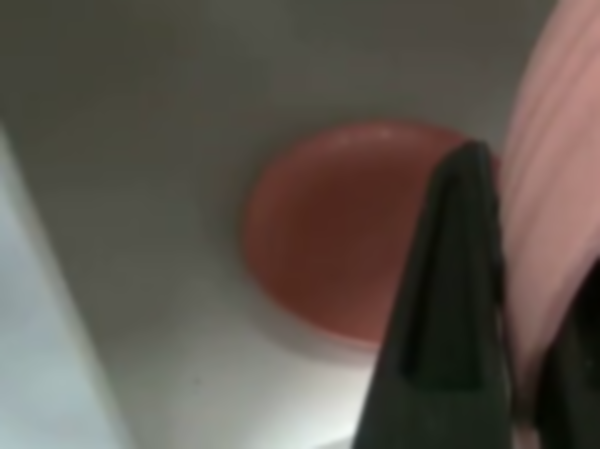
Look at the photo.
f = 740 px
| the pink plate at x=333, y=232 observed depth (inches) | 16.9 |
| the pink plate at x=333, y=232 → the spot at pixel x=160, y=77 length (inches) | 7.3 |
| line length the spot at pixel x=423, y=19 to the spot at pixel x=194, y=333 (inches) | 12.2 |
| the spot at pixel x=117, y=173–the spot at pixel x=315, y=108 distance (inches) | 5.2 |
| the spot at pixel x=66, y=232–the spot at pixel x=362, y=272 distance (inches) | 6.8 |
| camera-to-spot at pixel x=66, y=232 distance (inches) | 17.8 |
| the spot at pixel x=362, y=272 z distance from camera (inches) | 16.1 |
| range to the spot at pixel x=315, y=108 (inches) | 20.0 |
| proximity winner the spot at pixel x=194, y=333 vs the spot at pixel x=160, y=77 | spot at pixel x=194, y=333 |
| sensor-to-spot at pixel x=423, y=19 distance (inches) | 22.2 |
